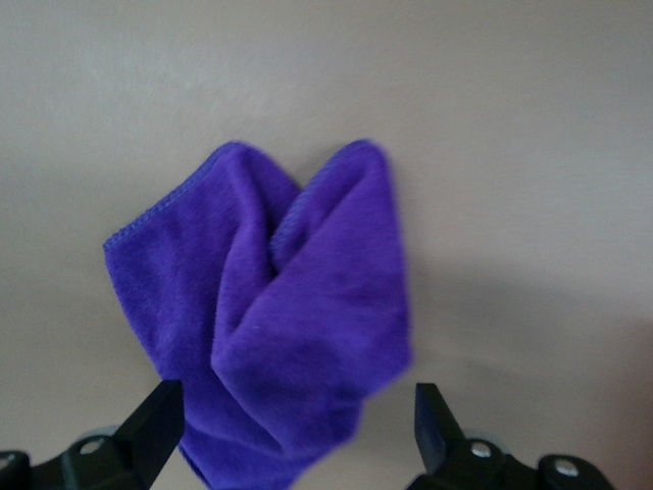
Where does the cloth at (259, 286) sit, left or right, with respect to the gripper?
left
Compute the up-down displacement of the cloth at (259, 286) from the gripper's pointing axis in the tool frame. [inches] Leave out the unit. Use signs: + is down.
-1.5
